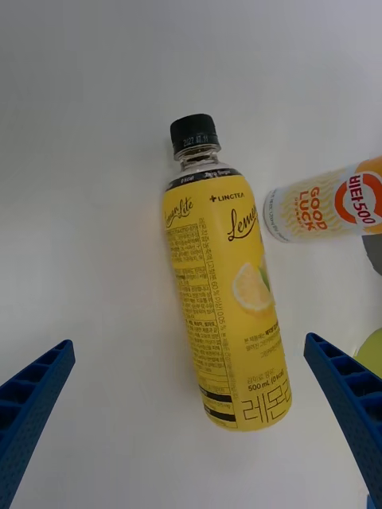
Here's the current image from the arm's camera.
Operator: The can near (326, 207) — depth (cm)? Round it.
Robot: Roughly 22 centimetres from the viewpoint.
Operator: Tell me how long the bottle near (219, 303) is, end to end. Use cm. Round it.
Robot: Around 20 centimetres long.
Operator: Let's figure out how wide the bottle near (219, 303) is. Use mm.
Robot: 61 millimetres
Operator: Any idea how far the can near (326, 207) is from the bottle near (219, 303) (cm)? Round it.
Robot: About 11 centimetres apart.
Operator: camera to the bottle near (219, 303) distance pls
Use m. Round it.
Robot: Roughly 0.19 metres.
